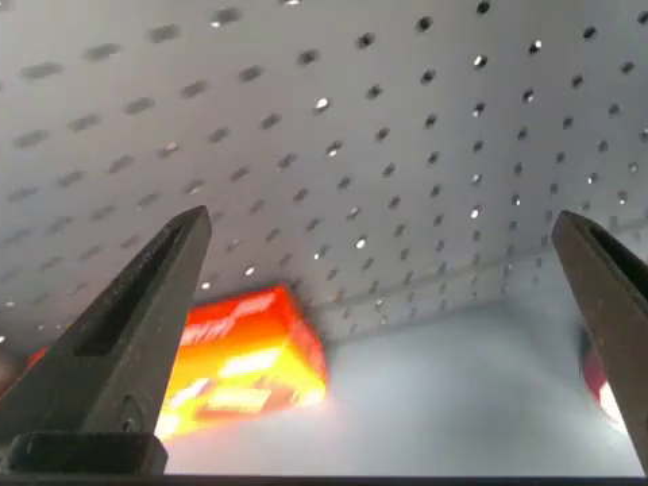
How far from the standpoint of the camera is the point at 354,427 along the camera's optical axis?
0.322 meters

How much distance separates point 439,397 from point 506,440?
0.053 metres

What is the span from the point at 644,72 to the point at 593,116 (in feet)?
0.100

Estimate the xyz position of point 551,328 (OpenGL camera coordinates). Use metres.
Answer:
(0.177, -0.067, -0.337)

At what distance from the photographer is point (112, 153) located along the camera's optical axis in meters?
0.223

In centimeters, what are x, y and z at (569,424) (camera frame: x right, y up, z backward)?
(16.6, -12.3, -29.1)

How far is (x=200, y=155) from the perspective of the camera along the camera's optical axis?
9.11 inches

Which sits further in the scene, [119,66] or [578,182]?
[578,182]

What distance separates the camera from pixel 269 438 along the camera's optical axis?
1.087 feet

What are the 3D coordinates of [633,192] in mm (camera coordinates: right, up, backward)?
(204, 33, -283)

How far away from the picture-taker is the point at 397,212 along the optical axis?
0.273 m

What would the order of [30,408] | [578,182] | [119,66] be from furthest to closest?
[578,182], [119,66], [30,408]

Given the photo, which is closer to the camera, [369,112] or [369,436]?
[369,112]

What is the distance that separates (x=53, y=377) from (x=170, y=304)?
2.9 centimetres

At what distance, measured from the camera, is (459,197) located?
269 mm

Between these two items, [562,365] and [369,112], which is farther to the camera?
[562,365]

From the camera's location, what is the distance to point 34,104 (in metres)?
0.200

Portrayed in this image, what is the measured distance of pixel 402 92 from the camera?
0.219 metres

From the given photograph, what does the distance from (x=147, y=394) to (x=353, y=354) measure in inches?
11.18

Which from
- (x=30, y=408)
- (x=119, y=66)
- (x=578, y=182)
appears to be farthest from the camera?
(x=578, y=182)

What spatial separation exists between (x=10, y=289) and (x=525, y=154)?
1.034ft

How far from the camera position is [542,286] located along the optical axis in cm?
35.3
